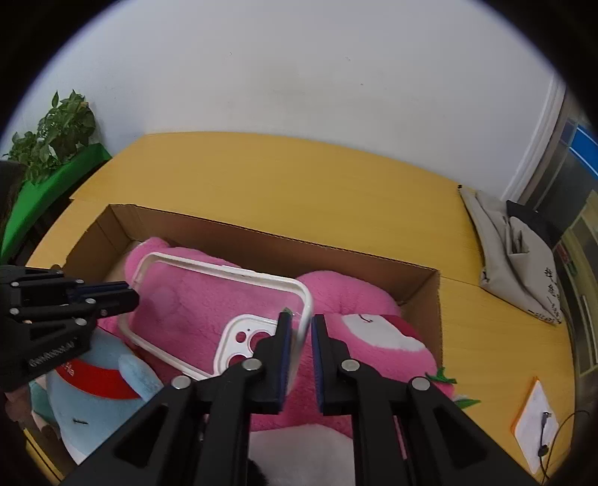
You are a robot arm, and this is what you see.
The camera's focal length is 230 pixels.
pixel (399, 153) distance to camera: 52.4 centimetres
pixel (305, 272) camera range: 24.5 centimetres
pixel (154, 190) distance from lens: 38.2 centimetres
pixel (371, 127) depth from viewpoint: 49.1 centimetres
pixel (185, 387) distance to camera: 6.2 centimetres
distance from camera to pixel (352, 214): 37.3 centimetres
